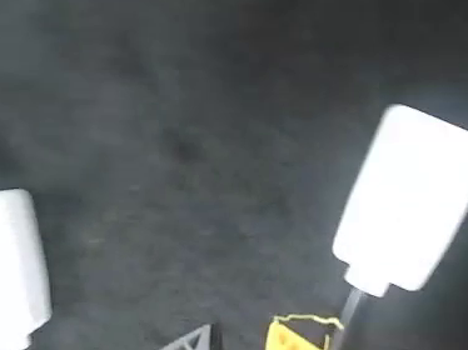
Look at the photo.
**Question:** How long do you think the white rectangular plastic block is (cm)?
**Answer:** roughly 6.0 centimeters

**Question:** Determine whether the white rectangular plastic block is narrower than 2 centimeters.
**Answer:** no

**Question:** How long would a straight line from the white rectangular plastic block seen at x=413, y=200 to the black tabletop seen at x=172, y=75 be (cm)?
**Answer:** roughly 8.7 centimeters

